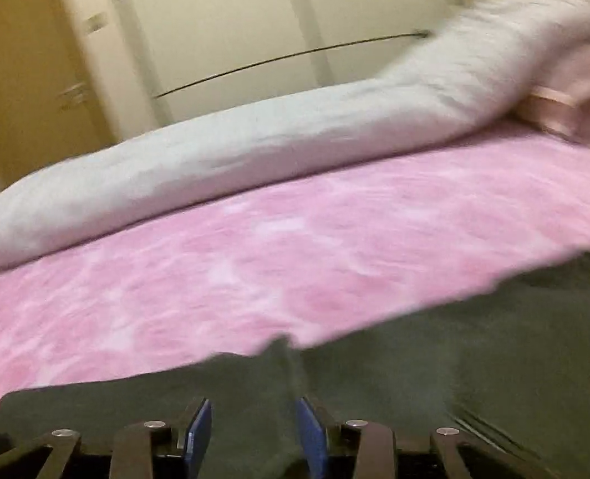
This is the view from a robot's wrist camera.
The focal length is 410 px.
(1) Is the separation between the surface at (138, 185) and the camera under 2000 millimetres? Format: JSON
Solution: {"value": true}
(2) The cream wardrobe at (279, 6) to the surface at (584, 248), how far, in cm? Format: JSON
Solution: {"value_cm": 202.2}
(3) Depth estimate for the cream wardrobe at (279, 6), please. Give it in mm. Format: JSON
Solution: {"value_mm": 1934}
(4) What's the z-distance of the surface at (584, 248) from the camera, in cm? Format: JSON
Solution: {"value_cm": 37.8}
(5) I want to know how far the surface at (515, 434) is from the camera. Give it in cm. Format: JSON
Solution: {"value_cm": 17.8}
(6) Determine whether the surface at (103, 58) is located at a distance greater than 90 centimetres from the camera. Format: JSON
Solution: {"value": true}
